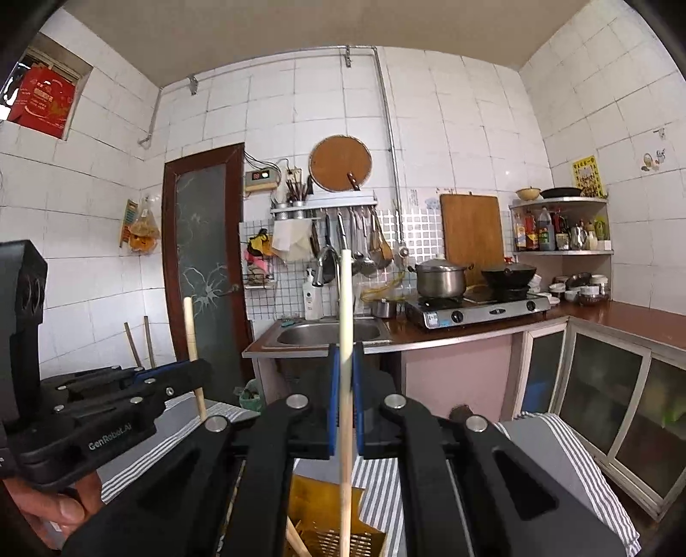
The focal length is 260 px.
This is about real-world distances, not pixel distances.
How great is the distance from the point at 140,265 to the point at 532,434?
2240 millimetres

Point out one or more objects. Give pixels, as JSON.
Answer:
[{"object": "paler wooden stick", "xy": [345, 291]}]

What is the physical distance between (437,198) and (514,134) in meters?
0.947

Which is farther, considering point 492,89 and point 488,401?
point 492,89

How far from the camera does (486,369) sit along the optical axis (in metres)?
1.039

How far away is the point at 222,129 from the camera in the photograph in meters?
1.461

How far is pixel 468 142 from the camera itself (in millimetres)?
1472

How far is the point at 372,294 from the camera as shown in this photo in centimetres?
147.1

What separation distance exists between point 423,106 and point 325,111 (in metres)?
0.667

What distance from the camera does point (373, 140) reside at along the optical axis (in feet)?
4.825

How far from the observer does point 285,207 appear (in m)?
1.403

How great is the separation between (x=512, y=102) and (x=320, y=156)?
65.92 inches

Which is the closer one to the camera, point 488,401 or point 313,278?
point 488,401

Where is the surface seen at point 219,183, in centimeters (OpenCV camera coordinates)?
(-80.4, -64.1, 150.2)

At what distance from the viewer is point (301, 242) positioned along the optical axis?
137.8 centimetres

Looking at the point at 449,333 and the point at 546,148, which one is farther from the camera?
the point at 546,148

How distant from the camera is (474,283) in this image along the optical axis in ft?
4.842

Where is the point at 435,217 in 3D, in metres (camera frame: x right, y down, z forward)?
(0.560, -0.390, 1.507)
